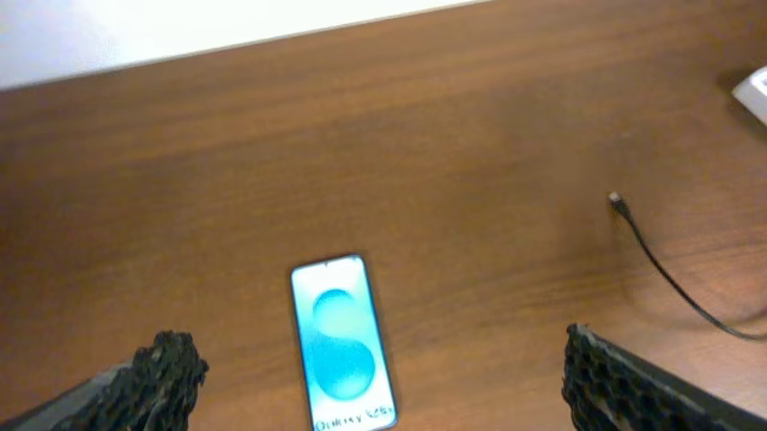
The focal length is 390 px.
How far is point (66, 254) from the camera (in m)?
0.411
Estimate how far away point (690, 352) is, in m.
0.360
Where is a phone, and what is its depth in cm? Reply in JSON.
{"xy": [350, 390], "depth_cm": 34.7}
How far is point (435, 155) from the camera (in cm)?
45.4
